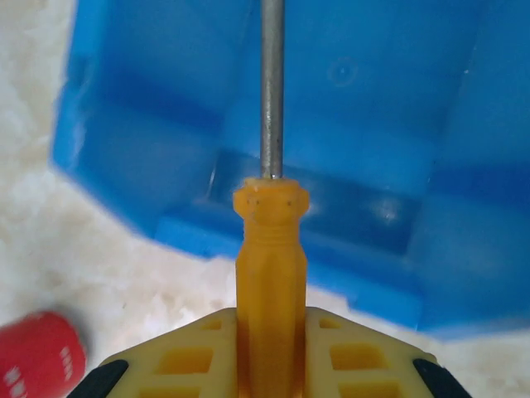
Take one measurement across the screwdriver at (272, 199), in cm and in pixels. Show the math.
Real span: about 1.8 cm
Edges: (233, 199), (308, 199)
Span in the image = 308 - 233 = 75 px
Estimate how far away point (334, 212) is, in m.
0.195
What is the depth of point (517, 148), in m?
0.106
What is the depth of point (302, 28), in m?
0.191
